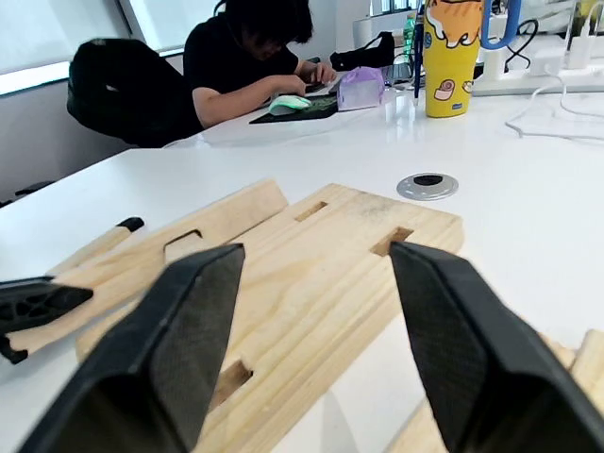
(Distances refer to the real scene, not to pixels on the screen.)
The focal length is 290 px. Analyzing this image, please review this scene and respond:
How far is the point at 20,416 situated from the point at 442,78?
0.60 m

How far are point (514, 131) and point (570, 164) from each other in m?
0.12

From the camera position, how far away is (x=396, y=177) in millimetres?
330

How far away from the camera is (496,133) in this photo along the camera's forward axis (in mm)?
380

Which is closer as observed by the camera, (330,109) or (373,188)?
(373,188)

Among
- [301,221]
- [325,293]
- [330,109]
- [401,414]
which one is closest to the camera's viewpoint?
[401,414]

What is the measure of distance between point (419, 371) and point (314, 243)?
5.41 inches

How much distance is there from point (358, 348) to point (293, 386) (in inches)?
1.67

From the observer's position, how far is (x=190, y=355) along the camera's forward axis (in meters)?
0.07

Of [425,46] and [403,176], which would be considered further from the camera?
[425,46]

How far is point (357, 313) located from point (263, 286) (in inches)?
2.55

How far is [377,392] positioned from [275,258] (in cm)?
10.9

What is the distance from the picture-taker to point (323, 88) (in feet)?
3.30

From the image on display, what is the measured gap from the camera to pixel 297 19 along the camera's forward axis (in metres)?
0.90

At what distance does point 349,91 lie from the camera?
64.7 cm

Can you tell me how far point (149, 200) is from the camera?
1.433 feet

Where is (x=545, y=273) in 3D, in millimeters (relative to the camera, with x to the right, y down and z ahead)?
(148, 19, 178)

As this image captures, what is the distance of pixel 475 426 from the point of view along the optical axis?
5.7cm

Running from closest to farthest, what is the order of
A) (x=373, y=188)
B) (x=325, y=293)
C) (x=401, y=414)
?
(x=401, y=414), (x=325, y=293), (x=373, y=188)

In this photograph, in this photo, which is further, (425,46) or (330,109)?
(330,109)

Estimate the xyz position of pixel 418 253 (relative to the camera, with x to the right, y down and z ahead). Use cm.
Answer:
(3.2, 0.3, 8.1)

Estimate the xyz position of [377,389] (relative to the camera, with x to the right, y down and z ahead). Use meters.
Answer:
(0.035, 0.072, 0.141)

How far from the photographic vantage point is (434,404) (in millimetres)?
73
